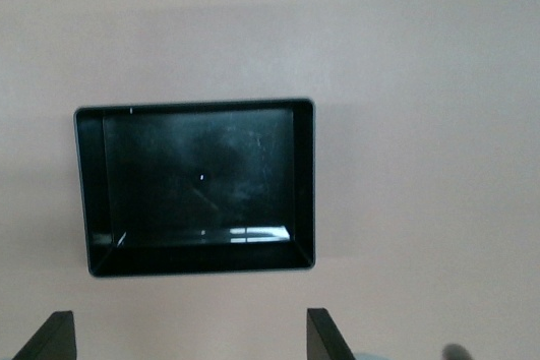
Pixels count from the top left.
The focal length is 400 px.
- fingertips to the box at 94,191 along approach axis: 41 centimetres
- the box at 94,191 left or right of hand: left
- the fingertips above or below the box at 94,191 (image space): below
